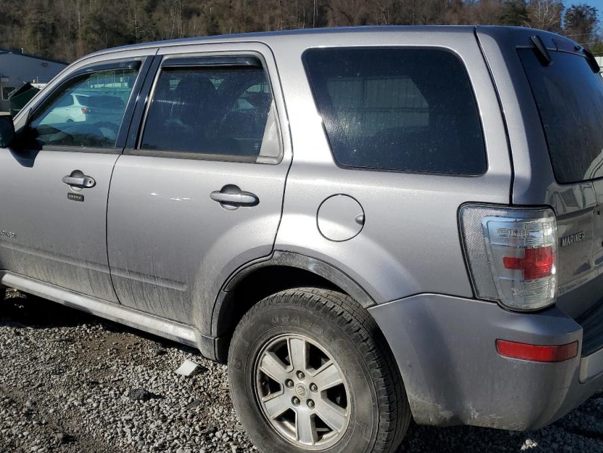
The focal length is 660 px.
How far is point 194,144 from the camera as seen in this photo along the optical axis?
11.1ft

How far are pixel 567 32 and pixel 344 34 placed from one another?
171ft

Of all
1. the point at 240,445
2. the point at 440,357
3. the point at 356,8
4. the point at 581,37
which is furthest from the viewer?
the point at 581,37

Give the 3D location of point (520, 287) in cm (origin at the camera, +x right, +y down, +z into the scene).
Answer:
(79, 22, 241)

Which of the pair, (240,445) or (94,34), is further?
(94,34)

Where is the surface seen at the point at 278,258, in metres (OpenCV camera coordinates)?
(-0.10, 0.14, 2.90)

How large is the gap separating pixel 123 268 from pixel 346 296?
1429 millimetres

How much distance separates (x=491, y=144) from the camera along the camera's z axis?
2.51m

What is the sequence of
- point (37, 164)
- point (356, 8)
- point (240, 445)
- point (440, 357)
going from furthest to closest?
point (356, 8) > point (37, 164) > point (240, 445) > point (440, 357)

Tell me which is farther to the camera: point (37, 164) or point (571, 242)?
point (37, 164)

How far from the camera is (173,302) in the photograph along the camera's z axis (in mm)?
3428

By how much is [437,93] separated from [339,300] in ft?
3.07

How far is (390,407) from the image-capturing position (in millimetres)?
2665

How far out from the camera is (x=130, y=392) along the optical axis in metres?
3.75

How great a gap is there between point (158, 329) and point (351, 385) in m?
1.28

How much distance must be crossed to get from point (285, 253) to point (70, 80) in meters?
2.09

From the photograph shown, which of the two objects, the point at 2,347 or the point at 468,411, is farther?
the point at 2,347

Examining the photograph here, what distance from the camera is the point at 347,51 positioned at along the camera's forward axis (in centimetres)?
295

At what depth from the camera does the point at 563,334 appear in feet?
7.95

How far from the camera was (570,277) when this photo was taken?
2602mm

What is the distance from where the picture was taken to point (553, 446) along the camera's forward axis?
3328mm

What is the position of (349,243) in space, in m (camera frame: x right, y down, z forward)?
(0.20, 0.07, 2.70)

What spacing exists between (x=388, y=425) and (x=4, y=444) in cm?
189
